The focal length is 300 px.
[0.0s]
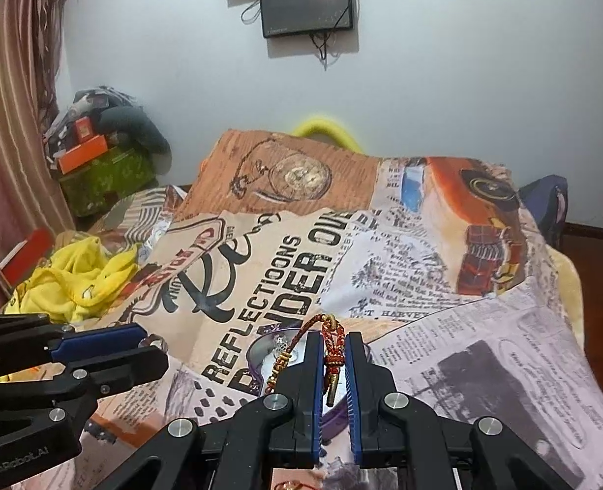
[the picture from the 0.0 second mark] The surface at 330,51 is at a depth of 1.159 m.
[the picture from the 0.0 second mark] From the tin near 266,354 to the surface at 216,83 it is 1.499 m.
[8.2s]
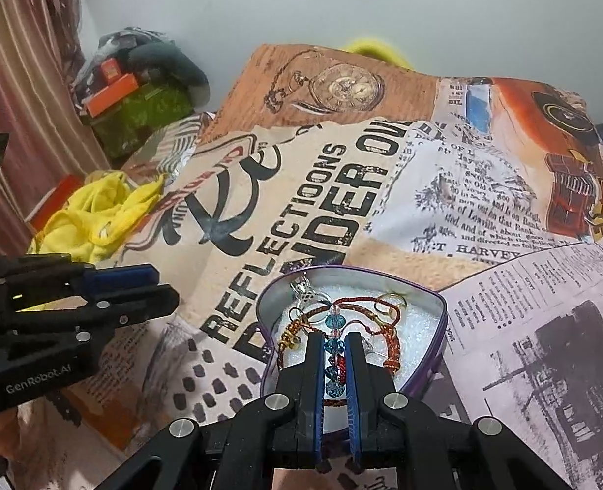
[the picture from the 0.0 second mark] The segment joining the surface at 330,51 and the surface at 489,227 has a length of 1.095 m.
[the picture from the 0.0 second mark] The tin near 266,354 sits 0.242 m from the camera.
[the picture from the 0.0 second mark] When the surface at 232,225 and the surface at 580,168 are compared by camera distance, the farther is the surface at 580,168.
